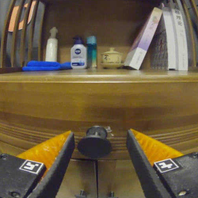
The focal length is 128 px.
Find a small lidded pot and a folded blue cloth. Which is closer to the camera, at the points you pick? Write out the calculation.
Small lidded pot: at (112, 57), depth ≈ 42.7 cm
Folded blue cloth: at (42, 66), depth ≈ 37.1 cm
Depths: 37.1 < 42.7
Closer: folded blue cloth
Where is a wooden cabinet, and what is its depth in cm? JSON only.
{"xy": [103, 108], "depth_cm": 15.5}
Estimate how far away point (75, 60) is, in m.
0.47
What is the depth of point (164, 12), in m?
0.32
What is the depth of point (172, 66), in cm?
33.6
